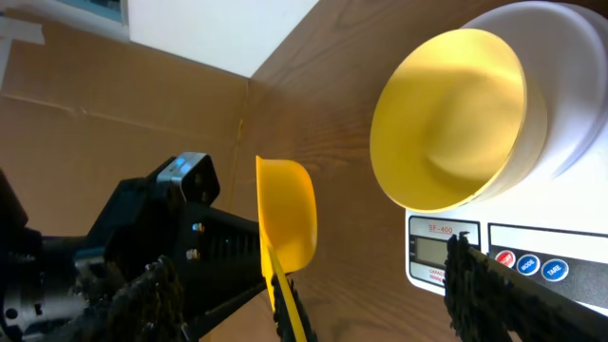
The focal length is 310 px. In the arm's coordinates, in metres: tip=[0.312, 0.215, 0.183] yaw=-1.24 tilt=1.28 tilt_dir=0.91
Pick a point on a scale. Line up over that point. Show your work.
Scale: at (537, 227)
Where the gripper would land: (580, 308)
Offset right in the picture ≈ -0.002 m
Offset up in the picture ≈ 0.046 m
Picture right, in the arm's axes = (cos(yaw), sin(yaw)) = (cos(-1.24), sin(-1.24)) = (0.325, -0.946)
Picture up, in the arm's axes = (-sin(yaw), cos(yaw)) = (0.946, 0.325)
Move = offset right × picture right + offset up × picture up = -0.002 × (0.325, -0.946) + 0.046 × (0.946, 0.325) = (0.043, 0.017) m
Goal = tip + move = (0.312, 0.215) + (0.043, 0.017) = (0.355, 0.232) m
Length of the move = √(0.043² + 0.017²) = 0.046 m
Lined up before the move (within 0.02 m)? 0.046 ≥ 0.02, so no
